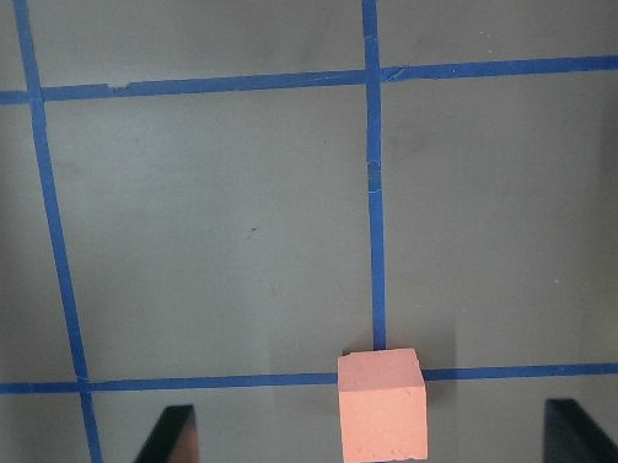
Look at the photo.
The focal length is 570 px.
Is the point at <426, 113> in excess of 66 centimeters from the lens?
No.

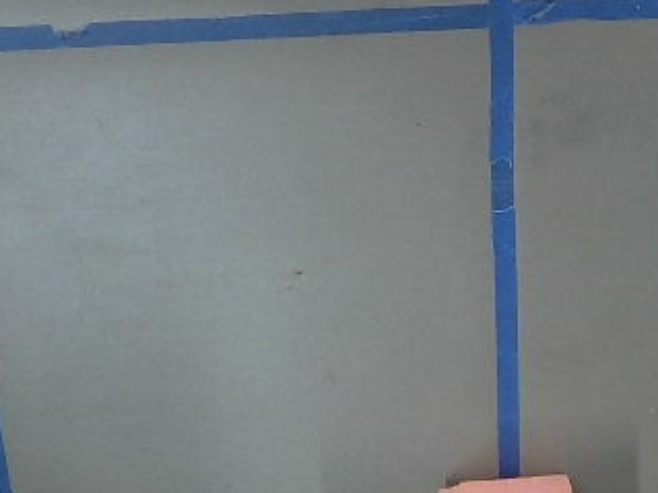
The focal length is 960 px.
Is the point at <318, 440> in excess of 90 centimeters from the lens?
No.

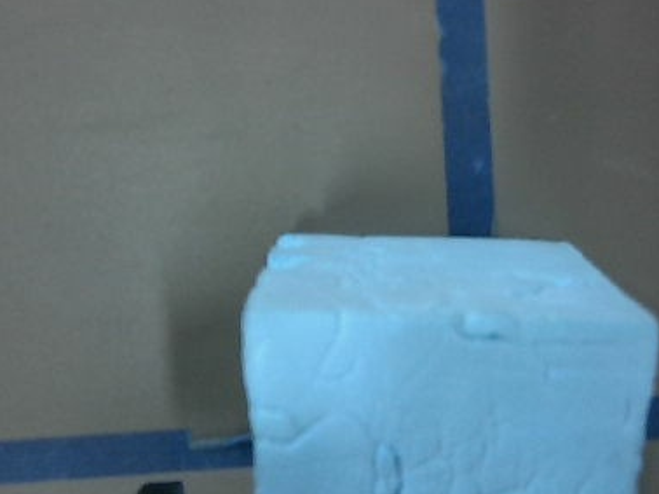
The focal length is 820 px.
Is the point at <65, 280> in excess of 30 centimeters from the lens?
No.

